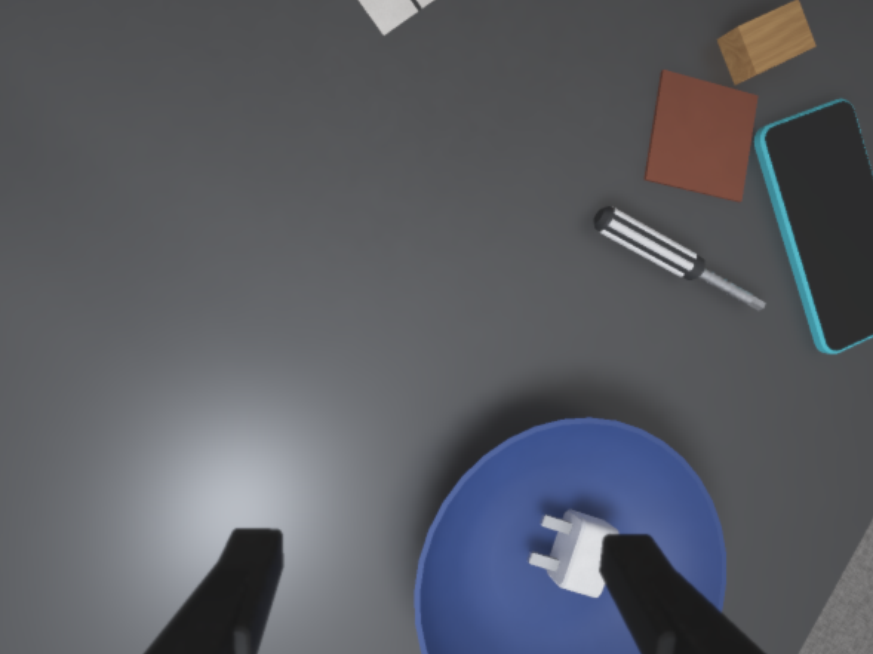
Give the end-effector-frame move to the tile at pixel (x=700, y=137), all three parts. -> right 0.178 m, then up 0.097 m, then forward 0.277 m
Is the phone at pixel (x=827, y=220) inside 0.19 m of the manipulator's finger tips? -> no
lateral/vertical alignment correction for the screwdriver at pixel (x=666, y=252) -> right 0.149 m, then up 0.029 m
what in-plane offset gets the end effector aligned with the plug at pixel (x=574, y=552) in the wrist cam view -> right 0.088 m, then down 0.130 m
